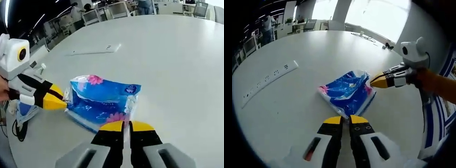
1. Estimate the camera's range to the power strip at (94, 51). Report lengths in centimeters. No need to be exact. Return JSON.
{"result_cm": 34}
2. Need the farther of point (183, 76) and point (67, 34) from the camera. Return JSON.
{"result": "point (67, 34)"}
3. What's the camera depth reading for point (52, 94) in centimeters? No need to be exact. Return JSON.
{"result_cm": 16}
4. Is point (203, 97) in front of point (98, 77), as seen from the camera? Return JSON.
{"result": true}
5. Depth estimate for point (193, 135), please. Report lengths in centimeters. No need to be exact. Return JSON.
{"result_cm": 9}
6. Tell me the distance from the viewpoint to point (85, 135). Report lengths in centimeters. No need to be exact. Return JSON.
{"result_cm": 15}
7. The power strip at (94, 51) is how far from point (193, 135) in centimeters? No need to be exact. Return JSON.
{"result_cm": 37}
